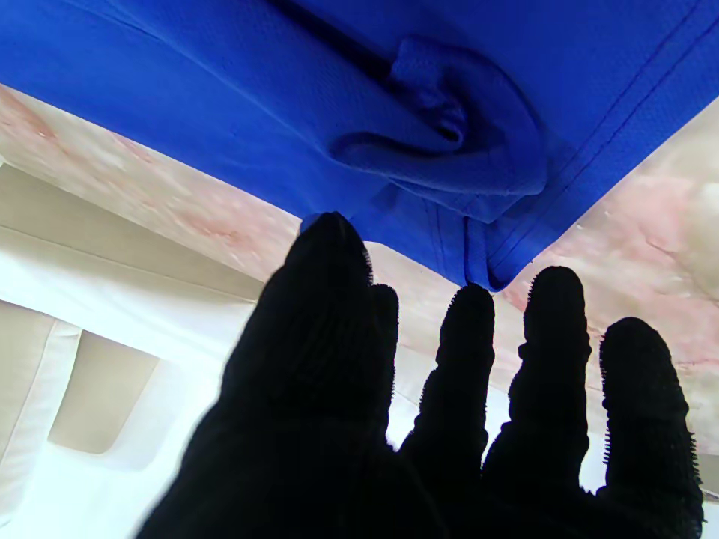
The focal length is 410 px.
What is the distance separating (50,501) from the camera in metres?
0.461

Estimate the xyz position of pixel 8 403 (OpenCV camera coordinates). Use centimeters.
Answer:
(-38.4, 14.8, 48.3)

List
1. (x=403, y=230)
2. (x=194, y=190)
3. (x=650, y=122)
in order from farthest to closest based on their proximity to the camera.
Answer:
(x=194, y=190), (x=403, y=230), (x=650, y=122)

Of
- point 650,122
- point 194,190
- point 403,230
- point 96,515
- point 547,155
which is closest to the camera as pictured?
point 650,122

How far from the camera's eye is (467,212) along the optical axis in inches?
7.13

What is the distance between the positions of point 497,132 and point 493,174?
15mm

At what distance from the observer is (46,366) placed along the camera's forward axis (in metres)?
0.504

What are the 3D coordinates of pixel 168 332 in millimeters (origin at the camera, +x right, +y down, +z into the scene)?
(-233, 78, 526)

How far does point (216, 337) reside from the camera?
536 millimetres

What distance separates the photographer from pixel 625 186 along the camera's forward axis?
14.9 cm

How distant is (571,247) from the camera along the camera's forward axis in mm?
195

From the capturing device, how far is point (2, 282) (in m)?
0.518

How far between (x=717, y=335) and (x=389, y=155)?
0.207 m

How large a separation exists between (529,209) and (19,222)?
1.994ft

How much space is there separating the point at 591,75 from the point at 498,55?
0.095 ft

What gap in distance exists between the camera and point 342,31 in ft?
0.472

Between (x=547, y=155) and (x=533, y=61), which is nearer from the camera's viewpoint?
(x=533, y=61)

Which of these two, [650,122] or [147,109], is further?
[147,109]

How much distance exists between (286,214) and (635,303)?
0.245 m

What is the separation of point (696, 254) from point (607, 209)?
0.150ft

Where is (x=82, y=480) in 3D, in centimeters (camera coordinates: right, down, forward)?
(-30.3, 23.2, 47.4)

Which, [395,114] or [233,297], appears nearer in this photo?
[395,114]

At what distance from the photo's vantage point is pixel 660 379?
0.097m
